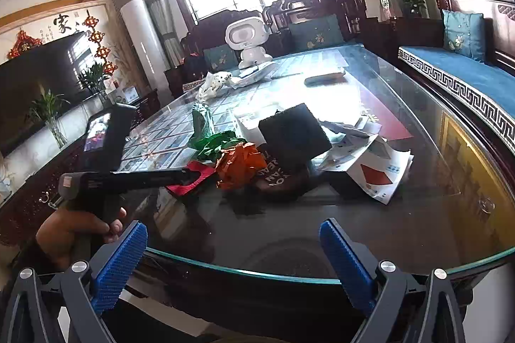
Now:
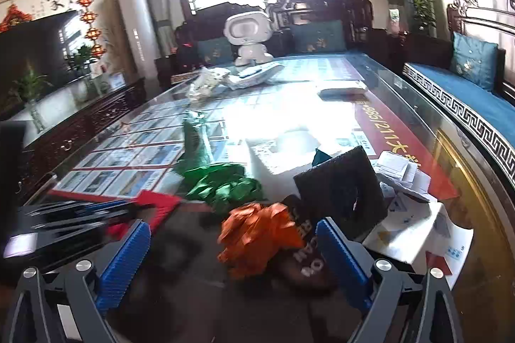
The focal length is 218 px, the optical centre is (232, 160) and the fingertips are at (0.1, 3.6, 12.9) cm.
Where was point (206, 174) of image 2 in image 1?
[209, 141]
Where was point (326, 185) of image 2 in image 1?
[278, 128]
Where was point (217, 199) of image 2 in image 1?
[216, 153]
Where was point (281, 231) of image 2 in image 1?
[250, 156]
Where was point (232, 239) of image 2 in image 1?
[221, 167]
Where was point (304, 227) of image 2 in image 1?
[274, 162]
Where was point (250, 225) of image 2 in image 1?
[231, 155]
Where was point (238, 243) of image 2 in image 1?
[224, 167]
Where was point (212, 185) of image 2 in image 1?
[213, 147]
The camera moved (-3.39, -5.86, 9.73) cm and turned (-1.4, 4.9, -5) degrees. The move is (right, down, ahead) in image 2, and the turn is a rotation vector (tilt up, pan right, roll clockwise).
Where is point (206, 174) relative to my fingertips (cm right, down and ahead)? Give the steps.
In image 1: (209, 141)
Lens distortion: small
Without the rotation = (209, 141) rotated by (1.4, -4.9, 5) degrees = (192, 133)
Shift in y = 133 - 174 = -41 px
Pixels from centre = 133 - 160 = -27 px
Depth = (focal length * move down - pixels from centre * move ahead) / shift = (218 * (-5.86) - (-27) * 9.73) / (-41) = (-1277.48 - (-262.71)) / (-41) = -1014.77 / (-41) = 24.8 cm
Right of the camera = (x - centre x) * depth / focal length = (206 - 232) * 24.8 / 218 = -3.0 cm
Down from the camera = (y - centre y) * depth / focal length = (174 - 160) * 24.8 / 218 = 1.6 cm
From the fingertips = (right, down, depth) - fingertips = (-3.0, 1.6, 24.8) - (0.1, 3.6, 12.9) = (-3.1, -2.0, 11.9) cm
Is that point where the fingertips would close? no
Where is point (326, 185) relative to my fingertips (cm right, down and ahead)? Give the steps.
In image 1: (278, 128)
Lens distortion: too large to triangulate
Depth: about 14.8 cm
Right of the camera: about 6.9 cm
Down from the camera: about 1.8 cm
From the fingertips = (right, down, depth) - fingertips = (6.9, 1.8, 14.8) - (0.1, 3.6, 12.9) = (6.8, -1.8, 1.9) cm
Is that point where the fingertips would close? no
